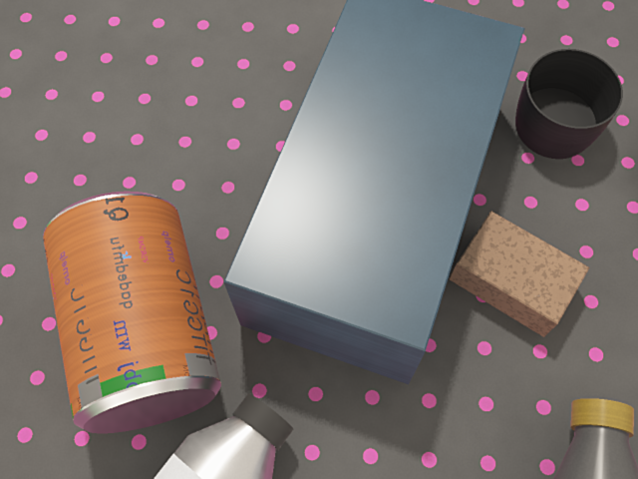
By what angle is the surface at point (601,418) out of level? 20 deg.
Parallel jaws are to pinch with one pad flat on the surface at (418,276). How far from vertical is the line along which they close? 0 deg.
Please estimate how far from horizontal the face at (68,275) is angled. 34 deg.
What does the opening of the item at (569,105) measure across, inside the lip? 55 mm.
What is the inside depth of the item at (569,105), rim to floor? 37 mm.
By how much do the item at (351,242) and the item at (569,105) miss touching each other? 11 mm.
